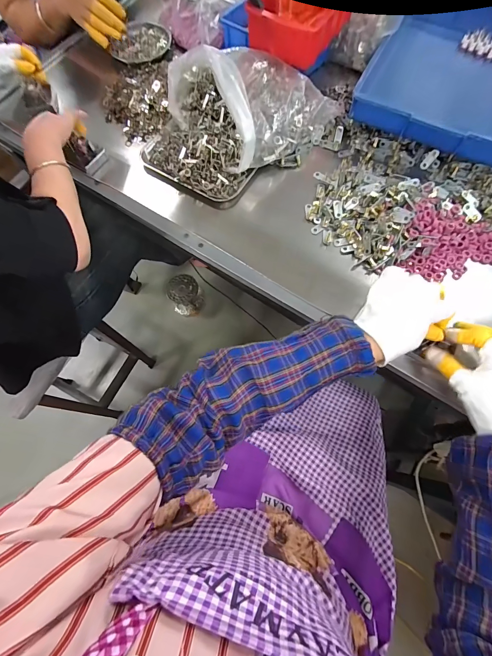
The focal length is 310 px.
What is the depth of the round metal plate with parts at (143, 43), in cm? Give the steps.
Endpoints: (109, 46), (171, 41)
True size ≈ 13.5 cm
Size in the image = √((171 - 109)² + (46 - 41)²) = 62 px
Depth = focal length × true size / size in the image = 310 × 13.5 / 62 = 67.5 cm
